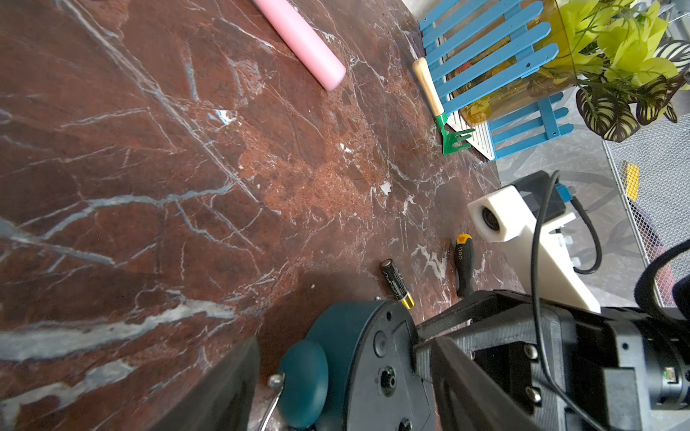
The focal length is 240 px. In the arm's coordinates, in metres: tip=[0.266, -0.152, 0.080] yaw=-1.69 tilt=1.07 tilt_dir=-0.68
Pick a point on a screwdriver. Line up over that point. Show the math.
Screwdriver: at (463, 255)
Going straight down, the gripper lands at: (260, 339)
Error right in the picture ≈ 0.285 m
Error up in the picture ≈ 0.086 m
Picture right, in the arm's axes = (cos(yaw), sin(yaw)) = (cos(-1.69), sin(-1.69)) = (-0.119, -0.993)
Picture up, in the arm's axes = (-sin(yaw), cos(yaw)) = (0.993, -0.119)
Move = error right * picture right + error up * picture up = 0.285 * (-0.119, -0.993) + 0.086 * (0.993, -0.119) = (0.051, -0.293) m
Target = tip + move = (0.266, -0.152) + (0.051, -0.293) = (0.317, -0.445) m
Length of the move = sqrt(0.051^2 + (-0.293)^2) = 0.297 m
Lined up before moving (within 0.02 m)? 0.297 >= 0.02, so no
